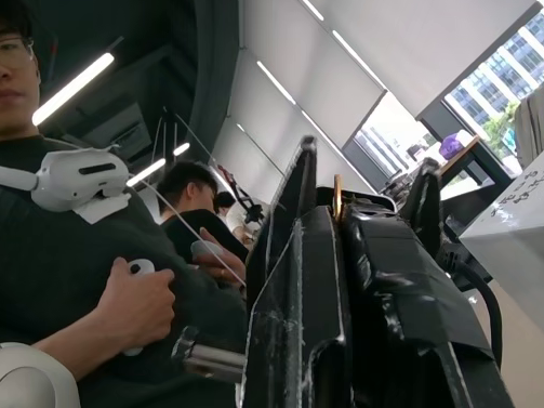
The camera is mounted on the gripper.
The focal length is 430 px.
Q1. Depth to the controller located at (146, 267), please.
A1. Approximately 64.8 cm.

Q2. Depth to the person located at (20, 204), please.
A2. Approximately 63.0 cm.

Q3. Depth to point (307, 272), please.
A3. Approximately 6.5 cm.

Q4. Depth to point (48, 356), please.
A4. Approximately 26.5 cm.

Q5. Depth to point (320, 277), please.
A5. Approximately 6.4 cm.

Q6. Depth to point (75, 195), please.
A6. Approximately 66.1 cm.

